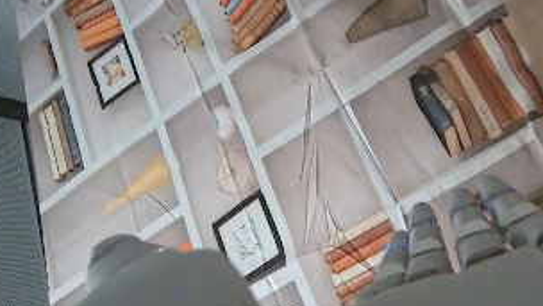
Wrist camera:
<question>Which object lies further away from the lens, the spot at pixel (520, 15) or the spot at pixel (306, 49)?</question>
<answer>the spot at pixel (306, 49)</answer>
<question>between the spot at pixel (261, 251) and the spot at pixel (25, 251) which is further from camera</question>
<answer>the spot at pixel (25, 251)</answer>
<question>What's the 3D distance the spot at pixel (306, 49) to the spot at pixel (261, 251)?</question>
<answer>29.0 centimeters</answer>
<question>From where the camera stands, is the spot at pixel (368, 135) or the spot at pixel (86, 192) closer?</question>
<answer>the spot at pixel (368, 135)</answer>
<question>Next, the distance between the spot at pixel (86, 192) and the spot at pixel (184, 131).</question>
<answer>22.5 centimeters</answer>
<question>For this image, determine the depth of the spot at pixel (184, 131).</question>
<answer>72.1 centimeters</answer>
